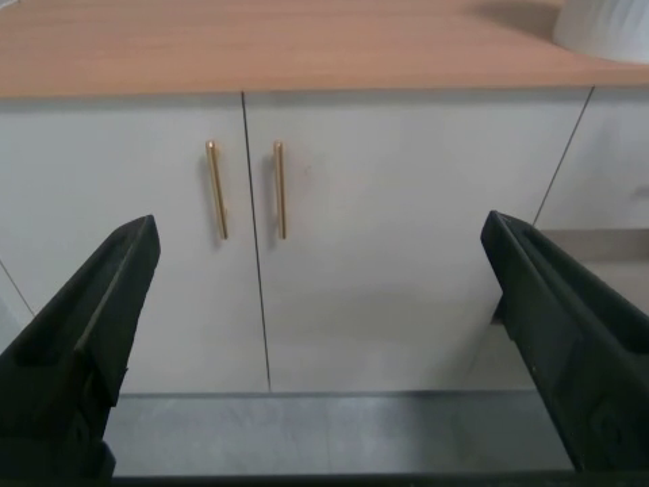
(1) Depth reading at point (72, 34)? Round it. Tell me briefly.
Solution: Point (72, 34) appears at a camera distance of 0.53 m.
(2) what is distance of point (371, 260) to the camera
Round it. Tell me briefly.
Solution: Point (371, 260) lies at roughly 0.61 m from the camera.
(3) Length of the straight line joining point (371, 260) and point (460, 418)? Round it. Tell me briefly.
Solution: The direct distance between point (371, 260) and point (460, 418) works out to 0.51 m.
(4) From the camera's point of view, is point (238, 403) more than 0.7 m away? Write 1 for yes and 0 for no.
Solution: 1
